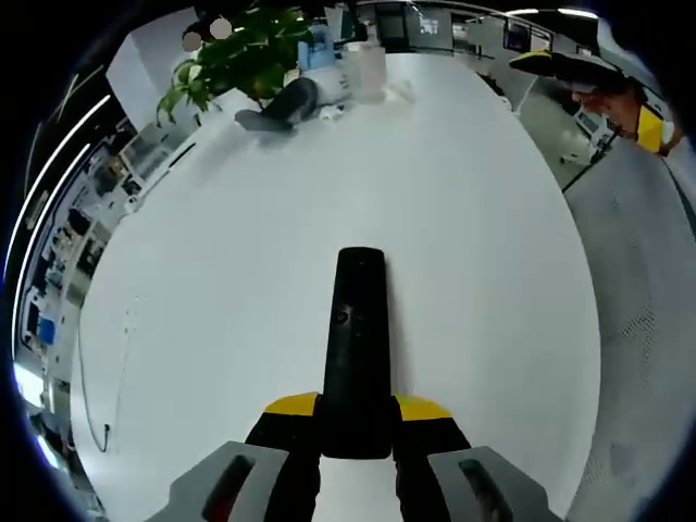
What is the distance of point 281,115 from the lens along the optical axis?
1.163 feet

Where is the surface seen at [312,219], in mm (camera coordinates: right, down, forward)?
(-49, -62, 228)

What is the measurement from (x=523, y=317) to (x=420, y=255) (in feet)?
0.337

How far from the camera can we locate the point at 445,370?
0.474 feet

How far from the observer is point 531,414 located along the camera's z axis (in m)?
0.113

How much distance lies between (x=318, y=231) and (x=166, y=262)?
0.251 meters

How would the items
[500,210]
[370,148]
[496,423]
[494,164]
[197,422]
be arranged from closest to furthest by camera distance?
[496,423], [197,422], [500,210], [494,164], [370,148]

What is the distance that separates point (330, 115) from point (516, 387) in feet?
1.516

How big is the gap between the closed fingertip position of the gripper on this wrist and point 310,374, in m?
0.053

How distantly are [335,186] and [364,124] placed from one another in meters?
0.165

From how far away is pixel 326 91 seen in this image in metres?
0.354

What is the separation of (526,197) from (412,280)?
0.178m

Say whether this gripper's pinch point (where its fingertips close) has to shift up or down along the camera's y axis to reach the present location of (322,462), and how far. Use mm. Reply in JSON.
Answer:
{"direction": "down", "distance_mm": 81}

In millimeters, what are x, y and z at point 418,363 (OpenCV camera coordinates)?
(40, 59, 150)

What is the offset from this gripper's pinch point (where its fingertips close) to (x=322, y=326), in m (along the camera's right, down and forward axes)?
(-0.027, -0.014, 0.050)

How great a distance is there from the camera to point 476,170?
22.9cm

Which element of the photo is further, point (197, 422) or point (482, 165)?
point (482, 165)

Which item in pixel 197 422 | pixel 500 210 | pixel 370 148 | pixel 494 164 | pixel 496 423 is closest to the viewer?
pixel 496 423

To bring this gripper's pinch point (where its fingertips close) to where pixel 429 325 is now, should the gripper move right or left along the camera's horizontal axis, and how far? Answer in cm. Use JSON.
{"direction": "right", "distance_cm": 5.3}

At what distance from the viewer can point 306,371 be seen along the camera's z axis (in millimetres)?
160

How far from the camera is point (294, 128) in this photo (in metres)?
0.354

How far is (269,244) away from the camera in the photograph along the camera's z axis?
223mm

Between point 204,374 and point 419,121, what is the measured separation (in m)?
0.443

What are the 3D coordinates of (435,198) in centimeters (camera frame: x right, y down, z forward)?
(7.6, -8.2, 21.5)

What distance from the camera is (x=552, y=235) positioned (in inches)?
6.85

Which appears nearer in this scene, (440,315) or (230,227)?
(440,315)
